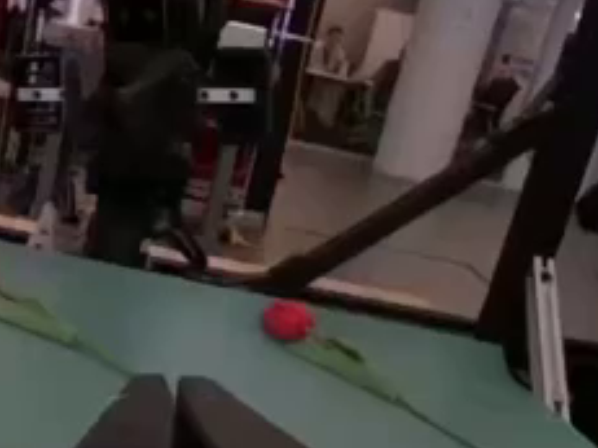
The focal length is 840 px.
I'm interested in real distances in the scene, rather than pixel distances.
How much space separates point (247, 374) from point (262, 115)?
19.0 centimetres

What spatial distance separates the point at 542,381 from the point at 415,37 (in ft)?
14.603

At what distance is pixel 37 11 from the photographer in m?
2.659

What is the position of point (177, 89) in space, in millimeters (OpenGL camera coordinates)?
(-88, 96, -601)

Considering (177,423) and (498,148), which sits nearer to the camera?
(177,423)

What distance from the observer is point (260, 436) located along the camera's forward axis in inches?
3.39

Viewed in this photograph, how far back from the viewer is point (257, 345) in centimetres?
69.2

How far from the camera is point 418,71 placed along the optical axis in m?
5.048

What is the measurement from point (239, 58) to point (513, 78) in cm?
486.4

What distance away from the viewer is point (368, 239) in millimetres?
784

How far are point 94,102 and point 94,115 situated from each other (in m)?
0.010

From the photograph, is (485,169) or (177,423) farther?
(485,169)

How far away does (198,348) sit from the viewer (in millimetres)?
652

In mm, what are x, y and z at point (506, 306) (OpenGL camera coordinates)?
(183, -78, -829)

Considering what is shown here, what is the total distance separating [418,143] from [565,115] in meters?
4.335

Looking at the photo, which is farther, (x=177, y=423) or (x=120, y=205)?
(x=120, y=205)

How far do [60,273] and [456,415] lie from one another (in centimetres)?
34.7

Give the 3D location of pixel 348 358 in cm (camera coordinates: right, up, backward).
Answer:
(3.7, -11.1, -71.1)

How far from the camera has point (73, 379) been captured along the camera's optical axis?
1.779 ft

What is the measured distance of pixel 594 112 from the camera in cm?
79.1

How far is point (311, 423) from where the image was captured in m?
0.580
